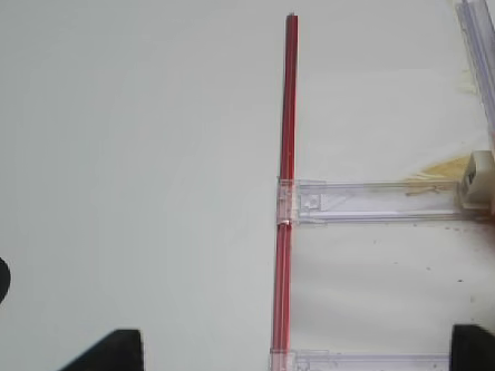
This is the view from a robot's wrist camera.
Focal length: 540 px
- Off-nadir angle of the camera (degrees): 39
